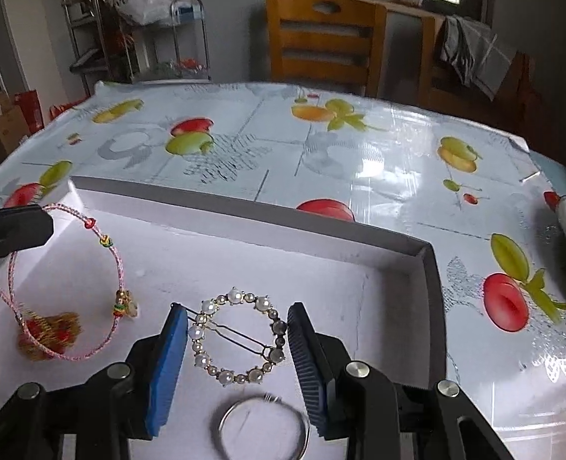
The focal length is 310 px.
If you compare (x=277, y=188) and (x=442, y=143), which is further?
(x=442, y=143)

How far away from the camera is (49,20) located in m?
1.350

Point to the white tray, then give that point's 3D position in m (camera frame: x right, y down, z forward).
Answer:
(254, 205), at (-0.018, -0.016, 0.199)

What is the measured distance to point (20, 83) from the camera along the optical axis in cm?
138.8

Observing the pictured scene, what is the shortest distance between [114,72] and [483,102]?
234.9cm

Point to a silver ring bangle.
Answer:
(264, 441)

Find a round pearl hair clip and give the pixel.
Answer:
(236, 343)

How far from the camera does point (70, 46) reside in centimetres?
165.1

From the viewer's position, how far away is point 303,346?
0.314 ft

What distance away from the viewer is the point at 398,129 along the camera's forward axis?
36.5 centimetres

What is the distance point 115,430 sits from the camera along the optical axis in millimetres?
50

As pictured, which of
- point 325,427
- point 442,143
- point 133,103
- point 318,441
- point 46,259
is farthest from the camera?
point 133,103

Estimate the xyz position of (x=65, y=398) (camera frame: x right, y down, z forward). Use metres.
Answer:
(-0.057, 0.046, 0.058)

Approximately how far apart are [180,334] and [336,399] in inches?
2.30

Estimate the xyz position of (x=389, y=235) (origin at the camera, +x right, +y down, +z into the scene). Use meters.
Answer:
(0.067, 0.003, 0.186)

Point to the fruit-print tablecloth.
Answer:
[289, 135]

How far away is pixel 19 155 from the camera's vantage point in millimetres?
327

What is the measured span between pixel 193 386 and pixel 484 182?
0.349m

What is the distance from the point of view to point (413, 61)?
0.913 metres

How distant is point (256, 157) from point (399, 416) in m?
0.275

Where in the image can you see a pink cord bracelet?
(66, 283)

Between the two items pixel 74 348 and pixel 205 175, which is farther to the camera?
pixel 205 175
